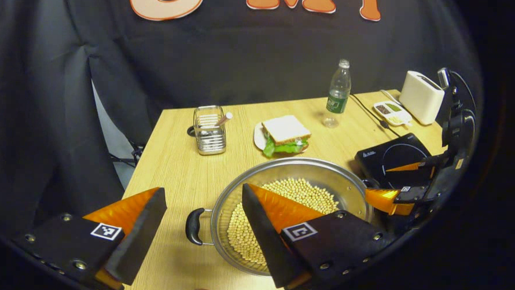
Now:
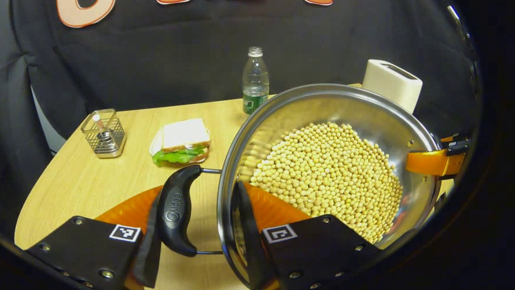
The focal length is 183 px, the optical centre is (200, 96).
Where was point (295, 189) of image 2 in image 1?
hidden
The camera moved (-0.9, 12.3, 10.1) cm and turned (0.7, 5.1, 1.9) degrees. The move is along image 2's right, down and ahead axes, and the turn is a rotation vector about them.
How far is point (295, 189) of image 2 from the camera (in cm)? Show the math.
Same point in image 1: hidden, so can't triangulate
Depth by eye ≈ 14.1 cm
